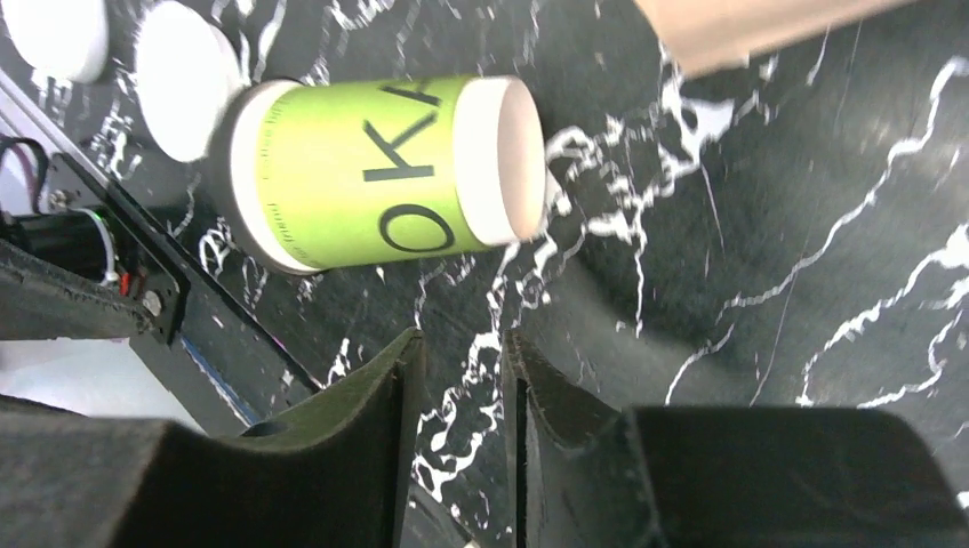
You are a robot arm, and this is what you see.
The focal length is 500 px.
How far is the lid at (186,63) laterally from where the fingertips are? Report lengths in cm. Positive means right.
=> -17.6
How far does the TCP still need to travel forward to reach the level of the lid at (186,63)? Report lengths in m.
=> 0.220
